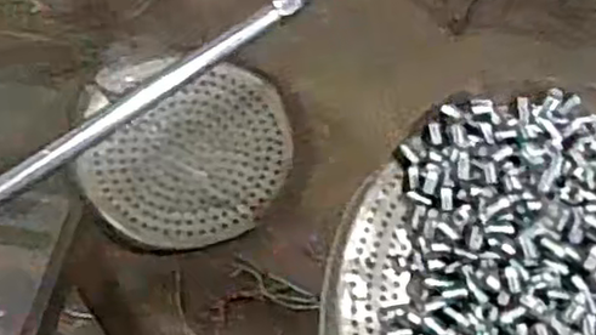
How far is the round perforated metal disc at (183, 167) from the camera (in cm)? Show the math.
Endpoints: (75, 163), (294, 163)
True size ≈ 39.8 cm
Size in the image = 294 - 75 = 219 px
Focal length ≈ 810 px
Distance from the camera = focal length * true size / size in the image = 810 * 39.8 / 219 = 147.2 cm
